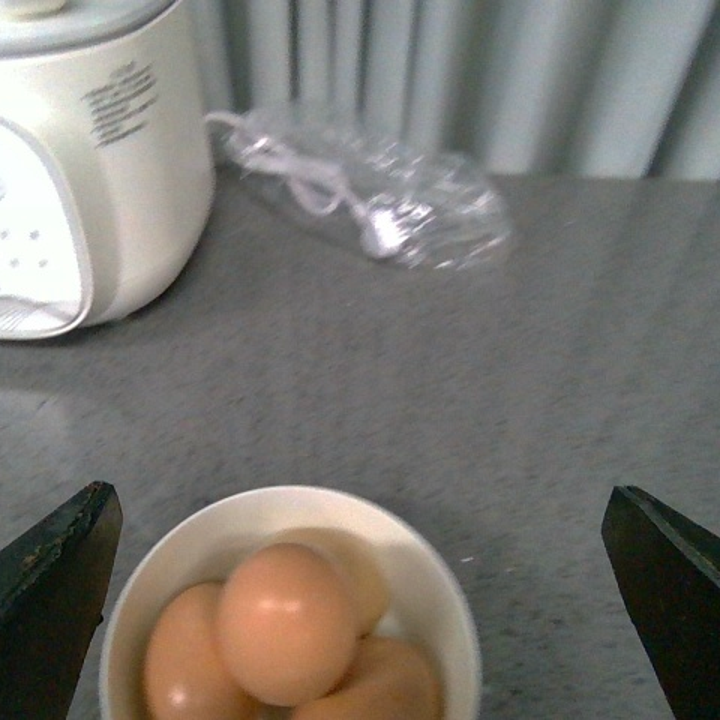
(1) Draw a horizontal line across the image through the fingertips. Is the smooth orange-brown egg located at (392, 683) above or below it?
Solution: below
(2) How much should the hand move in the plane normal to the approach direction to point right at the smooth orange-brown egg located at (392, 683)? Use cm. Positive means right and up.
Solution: [2.0, -10.9]
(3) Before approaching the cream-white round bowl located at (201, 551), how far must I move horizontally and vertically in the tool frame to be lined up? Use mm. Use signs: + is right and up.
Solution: [-46, -103]
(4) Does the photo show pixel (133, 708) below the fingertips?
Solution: yes
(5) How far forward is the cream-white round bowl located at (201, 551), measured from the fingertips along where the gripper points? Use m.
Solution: 0.084
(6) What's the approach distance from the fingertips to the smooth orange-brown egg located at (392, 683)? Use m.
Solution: 0.035
